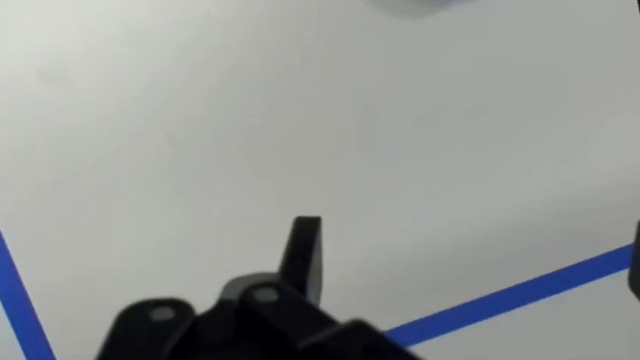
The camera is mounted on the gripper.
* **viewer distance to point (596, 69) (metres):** 0.52
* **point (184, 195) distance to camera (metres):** 0.52
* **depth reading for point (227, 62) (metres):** 0.51
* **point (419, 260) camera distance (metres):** 0.54
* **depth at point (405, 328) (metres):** 0.55
